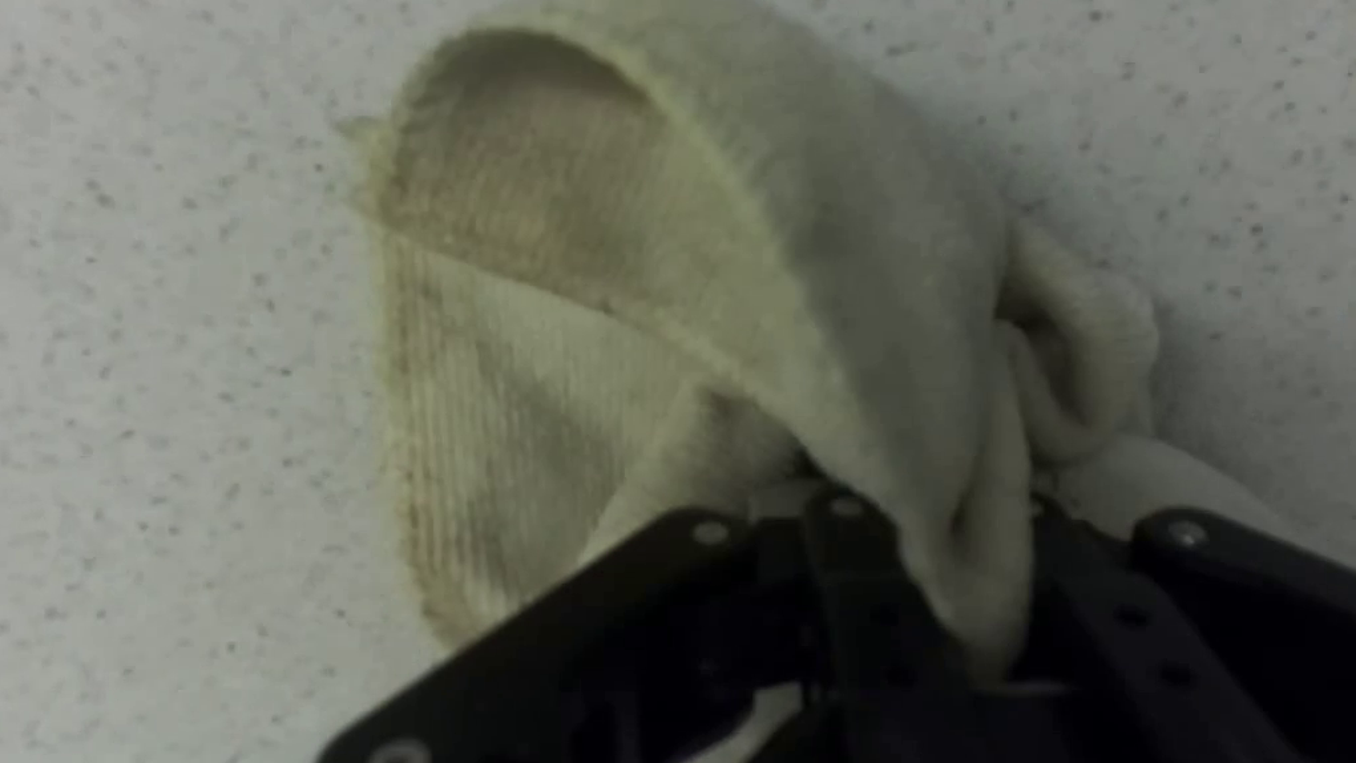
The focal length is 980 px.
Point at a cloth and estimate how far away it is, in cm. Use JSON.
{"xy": [726, 297], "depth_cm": 14.5}
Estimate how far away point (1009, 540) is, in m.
0.12
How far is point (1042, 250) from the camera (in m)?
0.16
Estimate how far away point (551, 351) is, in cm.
17.1
